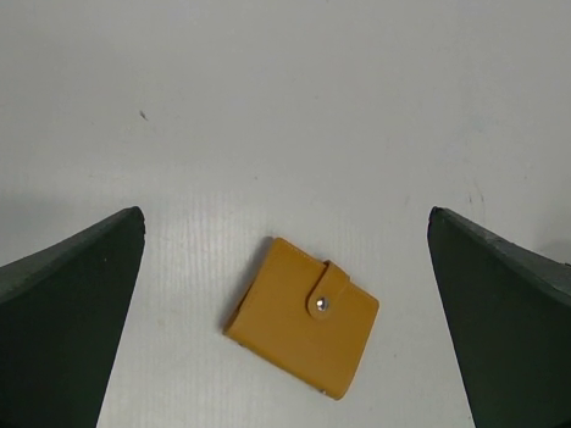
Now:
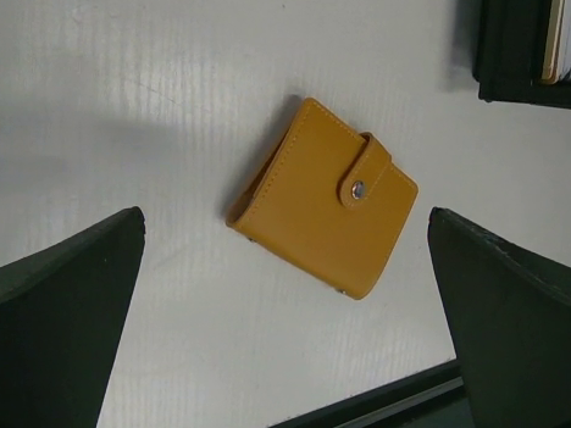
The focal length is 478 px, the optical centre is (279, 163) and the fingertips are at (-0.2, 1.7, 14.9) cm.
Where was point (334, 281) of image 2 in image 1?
[314, 381]
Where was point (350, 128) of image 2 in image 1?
[313, 258]
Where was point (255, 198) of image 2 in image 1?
[241, 311]
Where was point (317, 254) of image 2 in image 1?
[294, 356]
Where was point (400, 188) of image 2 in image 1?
[361, 302]
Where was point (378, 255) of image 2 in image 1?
[350, 358]
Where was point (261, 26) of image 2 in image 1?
[241, 192]
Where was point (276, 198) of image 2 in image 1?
[257, 311]
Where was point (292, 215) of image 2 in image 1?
[270, 324]
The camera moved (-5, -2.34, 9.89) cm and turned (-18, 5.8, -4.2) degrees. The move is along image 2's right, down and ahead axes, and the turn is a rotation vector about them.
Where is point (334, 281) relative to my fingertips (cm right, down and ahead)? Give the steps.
Match in image 1: (314, 381)
Lens distortion: small
Corrected for the turn = (314, 381) rotated by (18, -5.8, 4.2) degrees = (255, 218)
Disparity in x = 255 − 334 = -79 px
Pixels from centre = 255 − 279 = -24 px
Depth = (focal length × move right − pixels from centre × move ahead) / disparity = (478 × (-5) − (-24) × 9.89) / (-79) = (-2390 − (-237.36)) / (-79) = -2152.64 / (-79) = 27.2 cm
Right of the camera = (x − centre x) × depth / focal length = (334 − 279) × 27.2 / 478 = 3.1 cm
Down from the camera = (y − centre y) × depth / focal length = (281 − 163) × 27.2 / 478 = 6.7 cm
Offset = (right, down, depth) − fingertips = (3.1, 6.7, 27.2) − (-0.2, 1.7, 14.9) = (3.3, 5.0, 12.3) cm
Between the fingers? no
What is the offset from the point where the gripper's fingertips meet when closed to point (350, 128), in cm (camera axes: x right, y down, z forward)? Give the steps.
Match in image 1: (313, 258)
Lens distortion: small
Corrected for the turn = (313, 258) rotated by (18, -5.8, 4.2) degrees = (263, 107)
Disparity in x = 263 − 350 = -87 px
Pixels from centre = 263 − 279 = -16 px
Depth = (focal length × move right − pixels from centre × move ahead) / disparity = (478 × (-5) − (-16) × 9.89) / (-87) = (-2390 − (-158.24)) / (-87) = -2231.76 / (-87) = 25.7 cm
Right of the camera = (x − centre x) × depth / focal length = (350 − 279) × 25.7 / 478 = 3.8 cm
Down from the camera = (y − centre y) × depth / focal length = (128 − 163) × 25.7 / 478 = -1.9 cm
Offset = (right, down, depth) − fingertips = (3.8, -1.9, 25.7) − (-0.2, 1.7, 14.9) = (4.0, -3.6, 10.8) cm
Between the fingers? no
